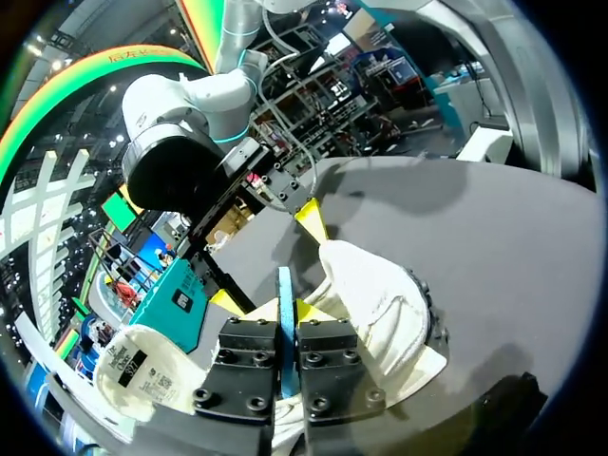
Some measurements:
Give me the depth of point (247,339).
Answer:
2.8 inches.
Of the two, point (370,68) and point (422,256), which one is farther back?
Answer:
Point (370,68).
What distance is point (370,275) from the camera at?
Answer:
3.6 inches.
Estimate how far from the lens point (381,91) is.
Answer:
130.5 inches.
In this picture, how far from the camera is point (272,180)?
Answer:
6.0 inches.
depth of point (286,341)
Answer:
3.4 inches.
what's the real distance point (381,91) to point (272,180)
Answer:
182.9 inches.
